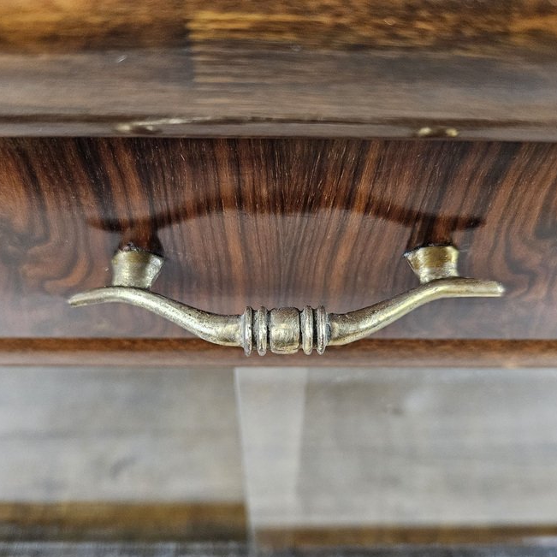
camera distance: pixel column 16, row 124 less than the tarnished brass hardware at column 287, row 321? Answer yes or no. yes
Is it the case that pixel column 396, row 192 lies farther from the camera than pixel column 459, row 107? Answer yes or no. yes
Need depth of pixel column 91, row 108 from the camera. 0.199 metres
From the tarnished brass hardware at column 287, row 321, how far is pixel column 459, row 107? 0.085 metres
Could you work out the distance between pixel column 91, row 108 and pixel column 396, row 192? 0.092 metres
